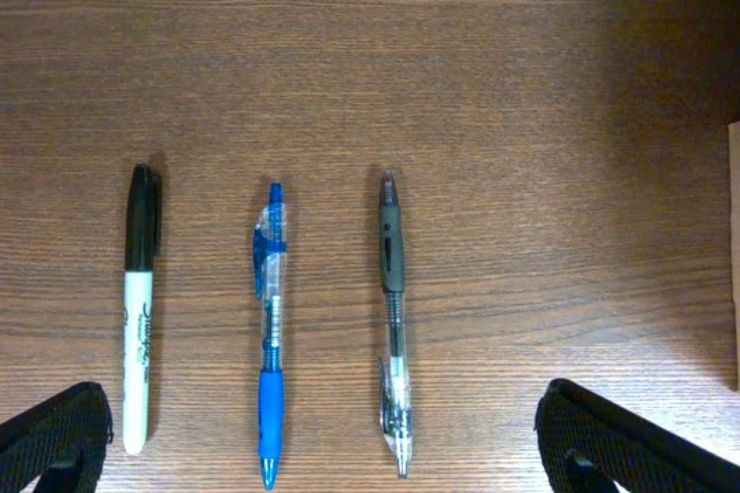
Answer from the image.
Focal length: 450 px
### Two claims: the blue pen at x=269, y=234 is to the left of the black cap at x=144, y=193, or the blue pen at x=269, y=234 is to the right of the black cap at x=144, y=193, from the camera's view. Which direction appears in the true claim: left or right?
right

### Where, left or right, would the black cap at x=144, y=193 be in a top-bottom flipped copy of the picture?
left

